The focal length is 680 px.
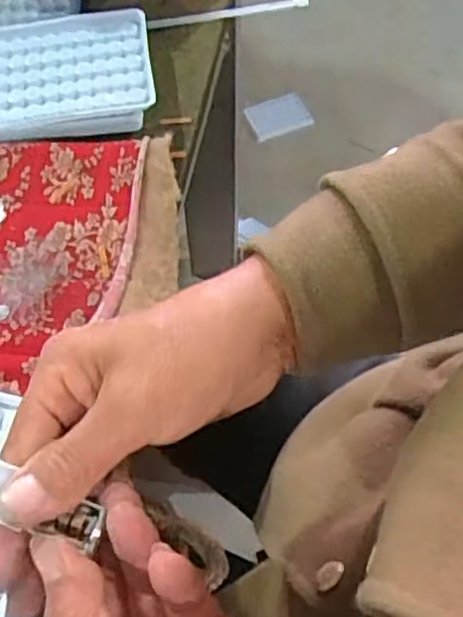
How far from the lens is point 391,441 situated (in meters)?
0.392

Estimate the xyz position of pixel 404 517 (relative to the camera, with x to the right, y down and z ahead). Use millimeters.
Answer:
(61, 72, 245)

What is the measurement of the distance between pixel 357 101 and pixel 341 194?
1.170 m

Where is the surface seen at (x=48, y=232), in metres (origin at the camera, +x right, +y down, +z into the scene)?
(-0.110, -0.047, 0.406)

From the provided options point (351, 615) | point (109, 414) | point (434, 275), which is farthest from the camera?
point (351, 615)

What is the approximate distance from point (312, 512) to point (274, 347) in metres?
0.156

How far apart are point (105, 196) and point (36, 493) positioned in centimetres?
21.5

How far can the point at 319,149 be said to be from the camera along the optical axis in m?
1.306

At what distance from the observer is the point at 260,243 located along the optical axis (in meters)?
0.273

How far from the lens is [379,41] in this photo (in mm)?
1424

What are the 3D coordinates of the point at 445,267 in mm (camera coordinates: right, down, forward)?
(88, -18, 276)

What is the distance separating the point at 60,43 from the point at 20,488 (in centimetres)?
32.8

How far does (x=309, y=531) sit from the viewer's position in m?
0.385

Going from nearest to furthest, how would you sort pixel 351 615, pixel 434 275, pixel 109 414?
pixel 109 414 → pixel 434 275 → pixel 351 615

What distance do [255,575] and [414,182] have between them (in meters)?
0.265

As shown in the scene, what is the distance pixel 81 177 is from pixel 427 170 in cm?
22.7

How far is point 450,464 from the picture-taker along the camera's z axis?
0.247 metres

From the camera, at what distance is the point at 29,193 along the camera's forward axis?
16.47 inches

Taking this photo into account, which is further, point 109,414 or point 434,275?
point 434,275

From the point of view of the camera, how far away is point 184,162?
0.444 metres

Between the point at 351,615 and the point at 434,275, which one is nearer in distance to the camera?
the point at 434,275

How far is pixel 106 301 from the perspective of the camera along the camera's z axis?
0.387 metres
